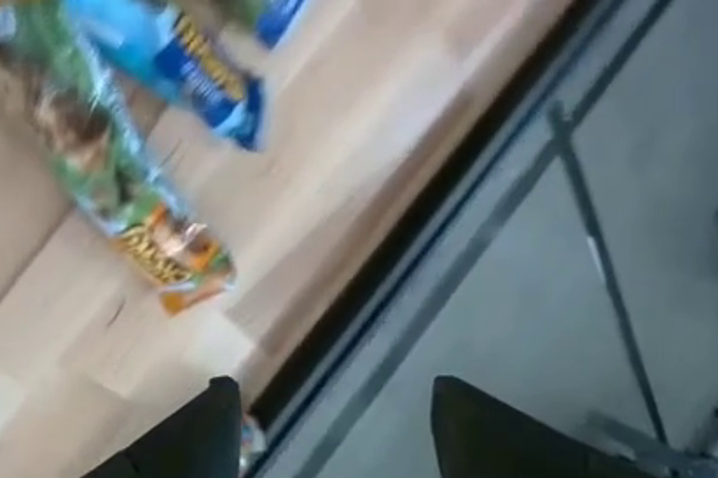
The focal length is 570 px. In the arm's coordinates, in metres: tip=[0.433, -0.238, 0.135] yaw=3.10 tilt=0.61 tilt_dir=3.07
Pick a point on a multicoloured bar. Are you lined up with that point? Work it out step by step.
Multicoloured bar: at (117, 192)
Going straight down, the gripper lands at: (115, 252)
Error right in the image ≈ -0.001 m
Error up in the image ≈ 0.024 m
Image right, in the arm's axes = (cos(yaw), sin(yaw)) = (cos(3.10), sin(3.10)) = (-0.999, 0.042)
Image up, in the arm's axes = (-sin(yaw), cos(yaw)) = (-0.042, -0.999)
Move = error right * image right + error up * image up = -0.001 * (-0.999, 0.042) + 0.024 * (-0.042, -0.999) = (0.000, -0.024) m
Target = tip + move = (0.433, -0.238) + (0.000, -0.024) = (0.433, -0.262) m
Distance to move = sqrt(0.000^2 + (-0.024)^2) = 0.024 m
Lined up (within 0.02 m)? 0.024 >= 0.02, so no
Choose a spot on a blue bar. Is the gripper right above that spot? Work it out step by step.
Blue bar: at (182, 74)
Going straight down, the gripper lands at: (115, 252)
Error right in the image ≈ 0.022 m
Error up in the image ≈ 0.061 m
Image right, in the arm's axes = (cos(yaw), sin(yaw)) = (cos(3.10), sin(3.10)) = (-0.999, 0.042)
Image up, in the arm's axes = (-sin(yaw), cos(yaw)) = (-0.042, -0.999)
Move = error right * image right + error up * image up = 0.022 * (-0.999, 0.042) + 0.061 * (-0.042, -0.999) = (-0.025, -0.060) m
Target = tip + move = (0.433, -0.238) + (-0.025, -0.060) = (0.408, -0.298) m
Distance to move = sqrt((-0.025)^2 + (-0.060)^2) = 0.065 m
Lined up (within 0.02 m)? 0.065 >= 0.02, so no
